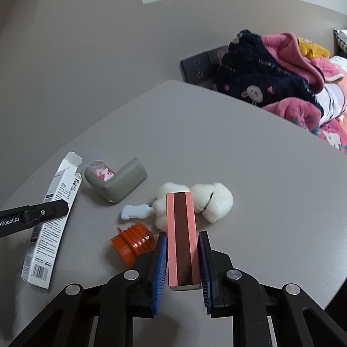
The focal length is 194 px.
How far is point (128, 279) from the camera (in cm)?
7.3
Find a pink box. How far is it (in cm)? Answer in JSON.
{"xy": [181, 240], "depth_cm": 11.1}
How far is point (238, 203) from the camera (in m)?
0.186
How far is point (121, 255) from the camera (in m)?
0.141
